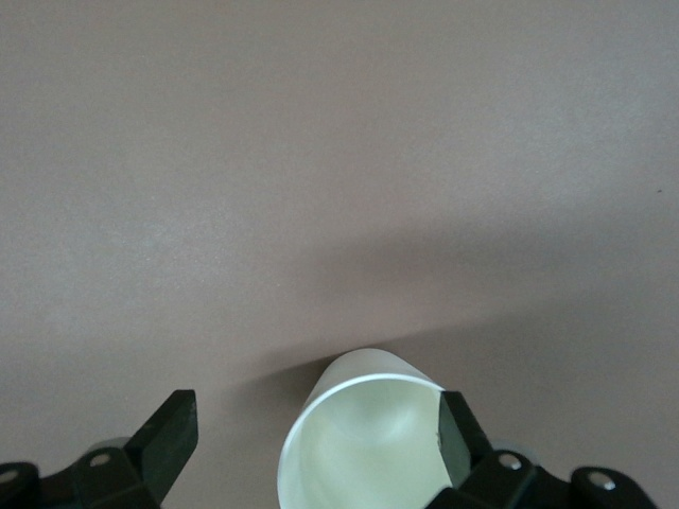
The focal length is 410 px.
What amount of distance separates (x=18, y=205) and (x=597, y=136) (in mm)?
319

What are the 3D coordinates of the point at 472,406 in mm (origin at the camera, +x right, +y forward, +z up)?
(73, 230, -83)

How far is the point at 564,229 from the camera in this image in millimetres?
231

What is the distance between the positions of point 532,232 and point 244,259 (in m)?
0.160

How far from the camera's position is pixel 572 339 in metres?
0.232

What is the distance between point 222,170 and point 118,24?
0.309 ft

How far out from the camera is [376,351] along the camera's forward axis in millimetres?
221

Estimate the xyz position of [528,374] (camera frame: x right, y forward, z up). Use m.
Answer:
(0.105, 0.231, -0.066)

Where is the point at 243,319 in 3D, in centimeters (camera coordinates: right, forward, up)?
(-5.4, 22.3, -3.3)

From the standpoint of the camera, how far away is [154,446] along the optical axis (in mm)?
119

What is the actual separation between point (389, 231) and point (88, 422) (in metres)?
0.193

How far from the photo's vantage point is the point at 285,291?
0.735 feet

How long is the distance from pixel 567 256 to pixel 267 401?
0.610ft

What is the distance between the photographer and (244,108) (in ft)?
0.725

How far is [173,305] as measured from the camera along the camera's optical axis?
22.1 cm

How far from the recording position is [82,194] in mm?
218

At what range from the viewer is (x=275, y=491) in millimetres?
226

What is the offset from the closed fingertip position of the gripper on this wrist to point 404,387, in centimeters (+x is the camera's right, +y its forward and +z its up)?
(4.4, 6.0, -0.8)

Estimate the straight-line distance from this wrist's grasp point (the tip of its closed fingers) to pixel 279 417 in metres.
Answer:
0.070

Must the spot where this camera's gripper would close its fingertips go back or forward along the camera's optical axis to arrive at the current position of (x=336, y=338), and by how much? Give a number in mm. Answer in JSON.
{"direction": "forward", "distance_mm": 62}

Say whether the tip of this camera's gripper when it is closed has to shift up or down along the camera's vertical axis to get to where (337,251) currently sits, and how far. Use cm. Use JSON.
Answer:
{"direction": "up", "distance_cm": 6.6}

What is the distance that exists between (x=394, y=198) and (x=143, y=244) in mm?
138
